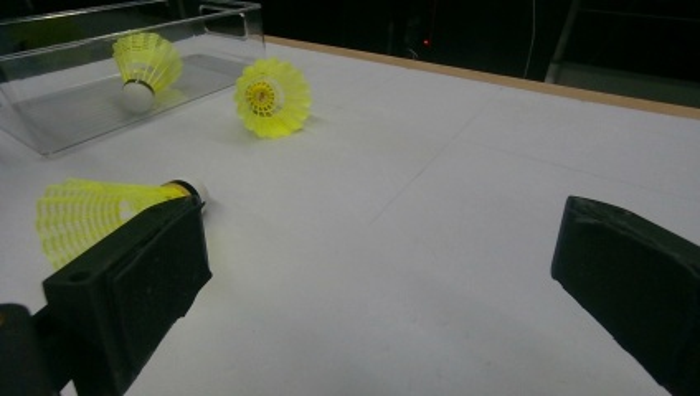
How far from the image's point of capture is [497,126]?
1.067 feet

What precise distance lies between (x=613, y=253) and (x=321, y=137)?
0.25 metres

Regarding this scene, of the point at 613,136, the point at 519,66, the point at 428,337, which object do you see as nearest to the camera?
the point at 428,337

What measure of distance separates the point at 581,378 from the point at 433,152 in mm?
181

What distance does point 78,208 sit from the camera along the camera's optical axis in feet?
0.56

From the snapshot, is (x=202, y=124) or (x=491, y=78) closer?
(x=202, y=124)

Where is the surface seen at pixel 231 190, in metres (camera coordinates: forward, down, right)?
(0.246, -0.005, -0.080)

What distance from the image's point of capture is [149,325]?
6.5cm

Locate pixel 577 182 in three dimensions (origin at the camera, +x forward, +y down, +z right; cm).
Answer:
(25.4, -1.1, 16.2)

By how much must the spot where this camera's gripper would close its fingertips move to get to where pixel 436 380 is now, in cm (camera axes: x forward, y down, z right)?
(3.0, 6.6, 2.6)

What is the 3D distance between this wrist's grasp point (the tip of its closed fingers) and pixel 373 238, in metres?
0.10

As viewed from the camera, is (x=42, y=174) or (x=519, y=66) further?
(x=519, y=66)

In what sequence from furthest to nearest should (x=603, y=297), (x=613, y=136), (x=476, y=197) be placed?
(x=613, y=136), (x=476, y=197), (x=603, y=297)

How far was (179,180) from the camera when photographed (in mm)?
209

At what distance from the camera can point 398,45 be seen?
1.78 metres

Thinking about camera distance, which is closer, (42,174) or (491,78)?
(42,174)

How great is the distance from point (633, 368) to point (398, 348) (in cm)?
9.6

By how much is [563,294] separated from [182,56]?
0.36 m

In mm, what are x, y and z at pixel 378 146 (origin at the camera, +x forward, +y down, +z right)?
(296, -43, 24)

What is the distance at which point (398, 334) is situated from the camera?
0.523 feet

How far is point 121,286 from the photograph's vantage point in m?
0.06

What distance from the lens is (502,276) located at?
186 millimetres

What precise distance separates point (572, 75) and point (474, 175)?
4.813ft

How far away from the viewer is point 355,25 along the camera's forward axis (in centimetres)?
146.2

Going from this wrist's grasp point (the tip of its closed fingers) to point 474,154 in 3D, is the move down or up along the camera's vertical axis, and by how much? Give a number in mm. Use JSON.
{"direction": "up", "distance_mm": 41}

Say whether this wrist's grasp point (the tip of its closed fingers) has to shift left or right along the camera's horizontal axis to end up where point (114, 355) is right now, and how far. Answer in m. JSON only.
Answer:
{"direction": "left", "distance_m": 0.047}

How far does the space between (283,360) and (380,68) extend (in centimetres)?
39.5
